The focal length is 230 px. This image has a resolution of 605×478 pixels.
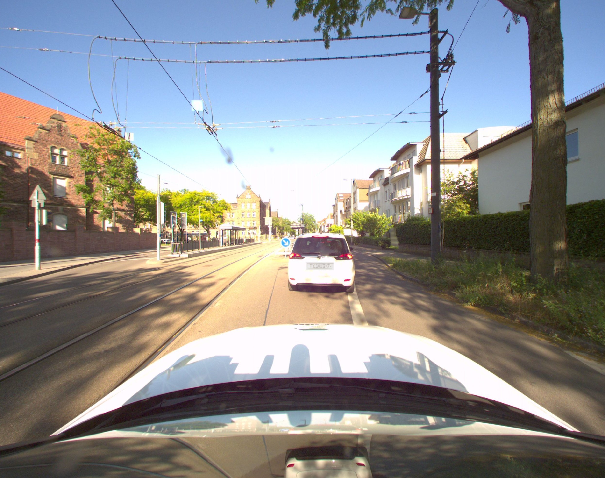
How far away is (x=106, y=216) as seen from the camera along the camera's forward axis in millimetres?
33268

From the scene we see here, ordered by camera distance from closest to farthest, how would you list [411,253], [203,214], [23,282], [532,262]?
[532,262], [23,282], [411,253], [203,214]

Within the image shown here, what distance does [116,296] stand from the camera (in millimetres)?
6398

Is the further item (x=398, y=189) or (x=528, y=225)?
(x=398, y=189)

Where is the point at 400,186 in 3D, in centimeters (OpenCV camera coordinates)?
(1185, -631, 2790)

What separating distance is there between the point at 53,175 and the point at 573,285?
46379 millimetres

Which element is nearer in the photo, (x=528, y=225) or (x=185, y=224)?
(x=528, y=225)

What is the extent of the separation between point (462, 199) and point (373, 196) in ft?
69.2

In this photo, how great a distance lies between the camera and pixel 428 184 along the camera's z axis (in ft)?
75.7

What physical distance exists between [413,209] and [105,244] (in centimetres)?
3197

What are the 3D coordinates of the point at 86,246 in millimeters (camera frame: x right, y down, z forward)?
(-19512, 675, 21579)

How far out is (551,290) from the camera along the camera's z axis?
169 inches

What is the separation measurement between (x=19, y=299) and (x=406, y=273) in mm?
11976

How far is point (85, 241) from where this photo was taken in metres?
21.6

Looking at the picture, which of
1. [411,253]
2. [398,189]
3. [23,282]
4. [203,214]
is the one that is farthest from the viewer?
[203,214]

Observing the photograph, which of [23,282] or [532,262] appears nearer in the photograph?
[532,262]

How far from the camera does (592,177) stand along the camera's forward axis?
10151mm

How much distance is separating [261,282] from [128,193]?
37.1 metres

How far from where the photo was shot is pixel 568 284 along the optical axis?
14.0ft

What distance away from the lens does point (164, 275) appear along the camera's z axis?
9996mm

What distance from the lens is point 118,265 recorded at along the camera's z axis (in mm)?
13435

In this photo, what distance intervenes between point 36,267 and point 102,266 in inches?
100

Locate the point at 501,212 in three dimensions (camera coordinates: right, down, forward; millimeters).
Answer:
(8239, -1097, 9515)
